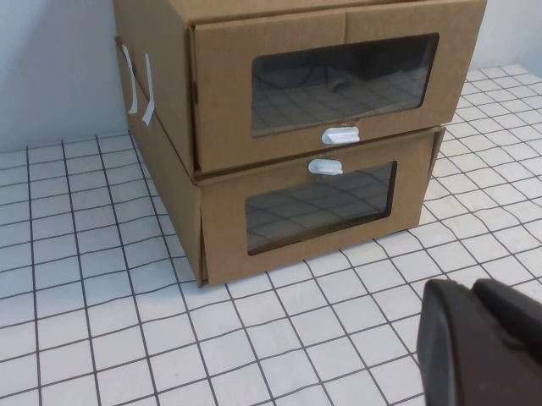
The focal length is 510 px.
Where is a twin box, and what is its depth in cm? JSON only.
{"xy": [284, 118], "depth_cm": 45.5}
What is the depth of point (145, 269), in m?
0.56
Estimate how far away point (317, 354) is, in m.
0.49
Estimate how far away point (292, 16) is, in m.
0.40
